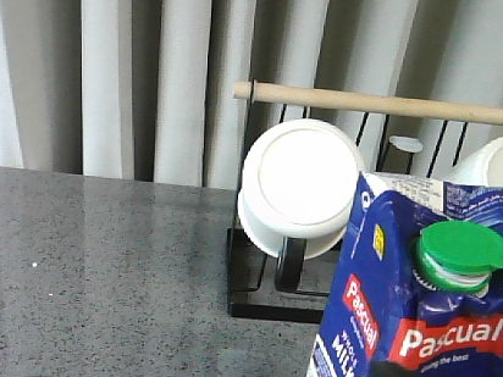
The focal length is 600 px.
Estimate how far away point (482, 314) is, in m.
0.228
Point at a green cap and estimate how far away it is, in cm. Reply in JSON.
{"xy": [459, 253], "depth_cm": 22.4}
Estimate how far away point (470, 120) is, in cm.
47.4
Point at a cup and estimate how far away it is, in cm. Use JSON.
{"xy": [302, 166], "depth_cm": 41.7}
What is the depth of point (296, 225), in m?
0.408
